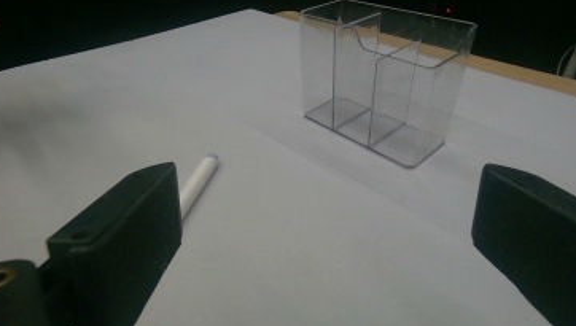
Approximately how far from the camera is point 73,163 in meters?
0.298

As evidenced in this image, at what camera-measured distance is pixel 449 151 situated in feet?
0.961

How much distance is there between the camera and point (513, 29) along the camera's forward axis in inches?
61.42

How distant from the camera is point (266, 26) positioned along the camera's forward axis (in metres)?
0.614

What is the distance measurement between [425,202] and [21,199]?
30.1 centimetres

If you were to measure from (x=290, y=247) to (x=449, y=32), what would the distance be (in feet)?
0.635

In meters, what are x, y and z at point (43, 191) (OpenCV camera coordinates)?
(-0.191, 0.022, 0.268)

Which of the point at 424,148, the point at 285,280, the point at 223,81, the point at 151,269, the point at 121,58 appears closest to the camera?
the point at 151,269

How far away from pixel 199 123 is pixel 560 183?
30.9 cm

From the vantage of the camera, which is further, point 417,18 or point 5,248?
point 417,18

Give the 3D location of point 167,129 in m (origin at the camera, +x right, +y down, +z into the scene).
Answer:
(-0.118, -0.033, 0.338)

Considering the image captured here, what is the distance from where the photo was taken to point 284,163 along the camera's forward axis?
288 millimetres

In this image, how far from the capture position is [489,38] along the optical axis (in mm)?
1684

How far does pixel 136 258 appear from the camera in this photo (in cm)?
6.9

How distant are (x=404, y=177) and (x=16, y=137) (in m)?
0.363

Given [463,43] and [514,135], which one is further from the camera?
[514,135]

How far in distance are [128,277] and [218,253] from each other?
0.153m

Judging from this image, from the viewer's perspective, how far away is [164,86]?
1.382ft

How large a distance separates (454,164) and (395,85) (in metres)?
0.087

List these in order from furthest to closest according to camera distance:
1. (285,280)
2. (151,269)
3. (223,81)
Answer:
(223,81) > (285,280) > (151,269)

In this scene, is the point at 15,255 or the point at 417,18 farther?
the point at 417,18

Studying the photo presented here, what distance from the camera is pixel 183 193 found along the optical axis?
0.812 ft

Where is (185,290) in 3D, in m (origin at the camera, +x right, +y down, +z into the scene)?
(-0.058, 0.072, 0.196)
